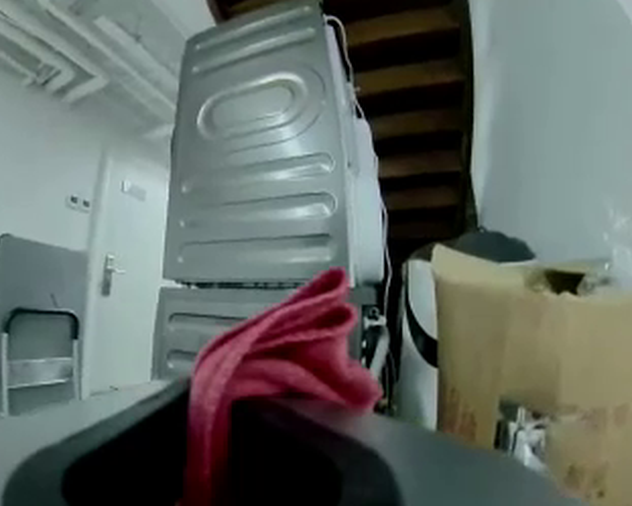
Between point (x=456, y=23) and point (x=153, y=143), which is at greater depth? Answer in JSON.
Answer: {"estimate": "point (x=153, y=143)"}
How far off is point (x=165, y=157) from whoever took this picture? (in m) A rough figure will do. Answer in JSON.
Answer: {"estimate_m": 2.8}
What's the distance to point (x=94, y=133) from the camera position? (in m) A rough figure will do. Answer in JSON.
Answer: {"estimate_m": 1.9}
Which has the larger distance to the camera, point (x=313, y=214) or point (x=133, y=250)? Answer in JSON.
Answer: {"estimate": "point (x=133, y=250)"}
